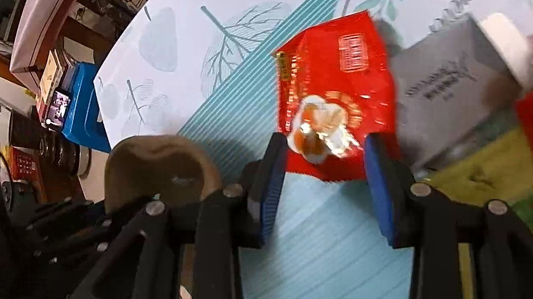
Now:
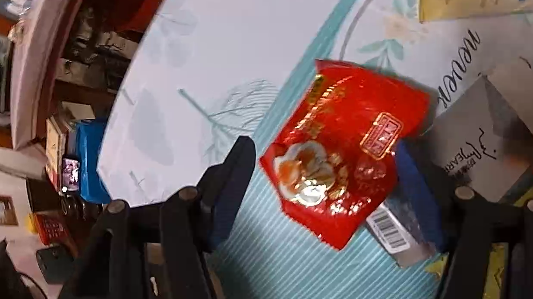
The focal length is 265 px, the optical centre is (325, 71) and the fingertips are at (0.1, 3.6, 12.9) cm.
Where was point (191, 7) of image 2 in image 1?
out of view
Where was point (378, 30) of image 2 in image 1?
out of view
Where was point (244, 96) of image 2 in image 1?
[260, 13]
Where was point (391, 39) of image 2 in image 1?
out of view
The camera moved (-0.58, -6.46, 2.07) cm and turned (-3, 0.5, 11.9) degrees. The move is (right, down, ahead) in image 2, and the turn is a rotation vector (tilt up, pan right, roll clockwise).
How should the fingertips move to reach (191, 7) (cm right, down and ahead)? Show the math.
Match in image 1: out of view, so can't triangulate
Depth ≈ 22.5 cm
Right of the camera ≈ -12.8 cm
Down from the camera ≈ -6.1 cm
Offset = (right, down, depth) - fingertips = (-12.8, -6.1, 22.5) - (0.1, 3.6, 12.9) = (-12.9, -9.7, 9.6) cm
Would closing now pinch that exact spot? no
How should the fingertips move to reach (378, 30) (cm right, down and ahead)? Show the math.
Match in image 1: out of view, so can't triangulate
Depth ≈ 16.9 cm
Right of the camera = (x - centre x) · depth / focal length = (378 - 325) · 16.9 / 265 = 3.4 cm
Down from the camera = (y - centre y) · depth / focal length = (30 - 71) · 16.9 / 265 = -2.6 cm
Offset = (right, down, depth) - fingertips = (3.4, -2.6, 16.9) - (0.1, 3.6, 12.9) = (3.3, -6.2, 4.0) cm
Would closing now pinch that exact spot? no
